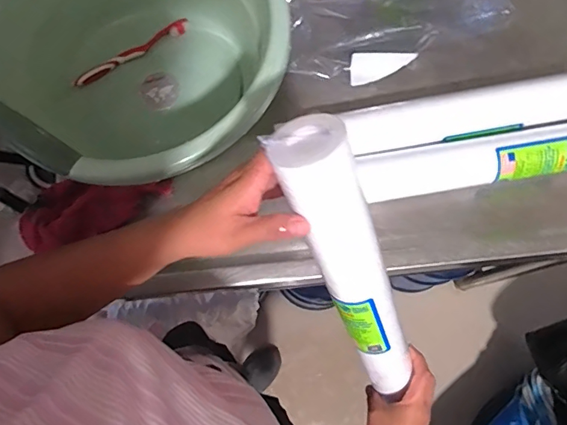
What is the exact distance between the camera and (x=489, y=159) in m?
0.588

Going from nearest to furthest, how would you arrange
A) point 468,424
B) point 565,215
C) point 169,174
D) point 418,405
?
point 169,174, point 418,405, point 565,215, point 468,424

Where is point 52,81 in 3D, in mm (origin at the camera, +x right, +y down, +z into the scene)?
(-331, -188, 670)

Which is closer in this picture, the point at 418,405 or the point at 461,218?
the point at 418,405

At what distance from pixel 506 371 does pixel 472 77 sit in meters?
1.056

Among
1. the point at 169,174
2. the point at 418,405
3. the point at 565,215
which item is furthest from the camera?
the point at 565,215

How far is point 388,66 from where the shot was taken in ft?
2.190

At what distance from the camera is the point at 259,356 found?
1.375 m

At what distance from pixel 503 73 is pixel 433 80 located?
0.325 feet

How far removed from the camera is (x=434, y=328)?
139.3 centimetres

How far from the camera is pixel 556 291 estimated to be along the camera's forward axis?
1.404 m

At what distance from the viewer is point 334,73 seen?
668mm

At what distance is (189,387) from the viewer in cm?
35.5

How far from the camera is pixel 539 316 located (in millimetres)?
1400

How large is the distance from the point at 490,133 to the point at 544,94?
9.2 cm

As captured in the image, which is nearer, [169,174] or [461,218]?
[169,174]

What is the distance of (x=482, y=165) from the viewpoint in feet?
1.942

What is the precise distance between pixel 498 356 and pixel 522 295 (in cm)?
20.7

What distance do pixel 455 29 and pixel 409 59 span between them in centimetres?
7.1

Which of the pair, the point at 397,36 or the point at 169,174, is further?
the point at 397,36

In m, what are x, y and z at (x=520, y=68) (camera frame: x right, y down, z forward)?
(0.344, -0.209, 0.678)

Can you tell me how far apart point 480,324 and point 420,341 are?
0.192 meters

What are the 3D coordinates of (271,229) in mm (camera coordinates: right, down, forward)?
(-9, 13, 356)
